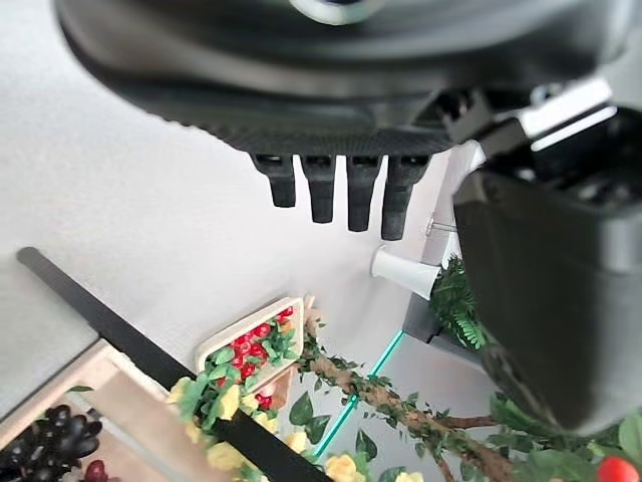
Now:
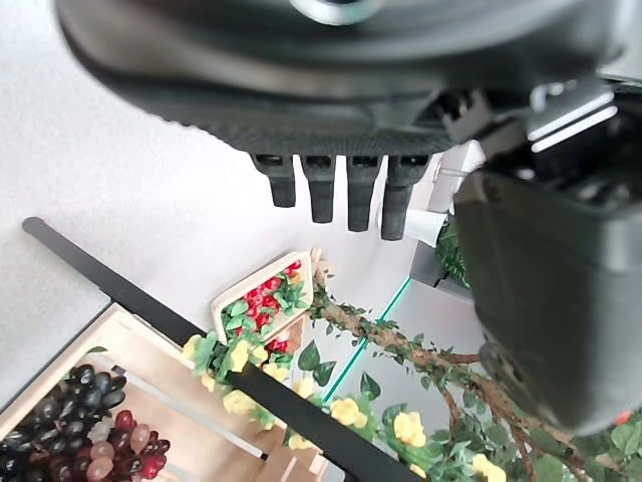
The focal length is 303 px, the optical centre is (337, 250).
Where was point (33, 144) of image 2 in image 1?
[44, 176]
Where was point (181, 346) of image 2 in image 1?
[167, 390]
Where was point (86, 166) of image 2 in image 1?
[92, 201]
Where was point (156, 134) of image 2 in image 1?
[166, 175]
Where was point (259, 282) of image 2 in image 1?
[248, 328]
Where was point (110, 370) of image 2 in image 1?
[87, 413]
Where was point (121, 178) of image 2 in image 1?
[125, 214]
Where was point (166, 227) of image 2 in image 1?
[161, 265]
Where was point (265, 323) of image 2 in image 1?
[250, 375]
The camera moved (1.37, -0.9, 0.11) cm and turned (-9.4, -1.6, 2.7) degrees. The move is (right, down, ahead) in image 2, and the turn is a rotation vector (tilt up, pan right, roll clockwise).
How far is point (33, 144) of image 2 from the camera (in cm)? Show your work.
In image 1: (44, 176)
Lens distortion: small
Without the rotation = (44, 176) rotated by (9.4, 1.6, -2.7) degrees = (41, 138)
Disparity in x = 41 - 33 = 8 px, too small to triangulate
Depth by eye ≈ 50.5 cm
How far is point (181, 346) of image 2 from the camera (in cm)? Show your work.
In image 1: (167, 390)
Lens distortion: small
Without the rotation = (167, 390) rotated by (9.4, 1.6, -2.7) degrees = (193, 339)
Disparity in x = 193 - 181 = 12 px
Pixels from centre = 193 - 337 = -144 px
Depth = (focal length × move right - pixels from centre × move ahead) / disparity = (303 × 1.37 - (-144) × 0.11) / 12 = (415.11 - (-15.84)) / 12 = 430.95 / 12 = 35.9 cm
